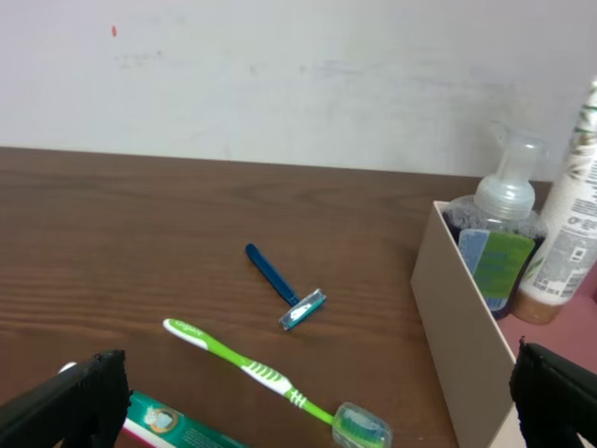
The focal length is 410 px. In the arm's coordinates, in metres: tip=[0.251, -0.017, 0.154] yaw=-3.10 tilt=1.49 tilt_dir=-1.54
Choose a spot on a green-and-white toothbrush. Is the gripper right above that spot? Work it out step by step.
Green-and-white toothbrush: pixel (361, 429)
Going straight down, the gripper lands: below the picture
Gap right in the picture ≈ 0.047 m
Gap up in the picture ≈ 0.079 m
Picture right, in the arm's axes = (cos(yaw), sin(yaw)) = (cos(-3.10), sin(-3.10)) = (-0.999, -0.042)
Picture up, in the arm's axes = (-sin(yaw), cos(yaw)) = (0.042, -0.999)
Move = gap right · picture right + gap up · picture up = 0.047 · (-0.999, -0.042) + 0.079 · (0.042, -0.999) = (-0.044, -0.081) m
New position = tip + move = (0.251, -0.017) + (-0.044, -0.081) = (0.207, -0.098) m
Length of the move = √((-0.044)² + (-0.081)²) = 0.092 m
Lined up (within 0.02 m)? 0.092 ≥ 0.02, so no
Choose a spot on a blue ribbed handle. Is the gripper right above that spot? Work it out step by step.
Blue ribbed handle: pixel (269, 271)
Going straight down, the gripper lands: below the picture
Gap right in the picture ≈ -0.021 m
Gap up in the picture ≈ 0.237 m
Picture right, in the arm's axes = (cos(yaw), sin(yaw)) = (cos(-3.10), sin(-3.10)) = (-0.999, -0.042)
Picture up, in the arm's axes = (-sin(yaw), cos(yaw)) = (0.042, -0.999)
Move = gap right · picture right + gap up · picture up = -0.021 · (-0.999, -0.042) + 0.237 · (0.042, -0.999) = (0.031, -0.236) m
New position = tip + move = (0.251, -0.017) + (0.031, -0.236) = (0.282, -0.253) m
Length of the move = √(0.031² + (-0.236)²) = 0.238 m
Lined up (within 0.02 m)? 0.238 ≥ 0.02, so no
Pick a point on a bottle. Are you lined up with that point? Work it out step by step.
Bottle: pixel (496, 225)
Going straight down, the gripper lands: below the picture
Gap right in the picture ≈ 0.148 m
Gap up in the picture ≈ 0.198 m
Picture right, in the arm's axes = (cos(yaw), sin(yaw)) = (cos(-3.10), sin(-3.10)) = (-0.999, -0.042)
Picture up, in the arm's axes = (-sin(yaw), cos(yaw)) = (0.042, -0.999)
Move = gap right · picture right + gap up · picture up = 0.148 · (-0.999, -0.042) + 0.198 · (0.042, -0.999) = (-0.140, -0.204) m
New position = tip + move = (0.251, -0.017) + (-0.140, -0.204) = (0.111, -0.221) m
Length of the move = √((-0.140)² + (-0.204)²) = 0.247 m
Lined up (within 0.02 m)? 0.247 ≥ 0.02, so no
